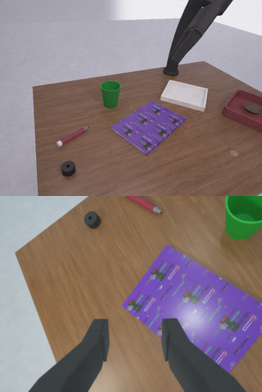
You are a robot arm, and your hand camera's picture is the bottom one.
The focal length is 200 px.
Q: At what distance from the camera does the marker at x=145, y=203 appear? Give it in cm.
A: 45.7 cm.
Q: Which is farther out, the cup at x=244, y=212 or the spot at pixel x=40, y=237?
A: The spot at pixel x=40, y=237.
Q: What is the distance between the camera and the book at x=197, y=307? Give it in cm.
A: 39.5 cm.
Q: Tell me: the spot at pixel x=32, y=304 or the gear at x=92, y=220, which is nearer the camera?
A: The gear at x=92, y=220.
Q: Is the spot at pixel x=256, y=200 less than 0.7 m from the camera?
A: Yes.
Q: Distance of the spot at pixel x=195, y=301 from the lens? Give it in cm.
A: 39.8 cm.
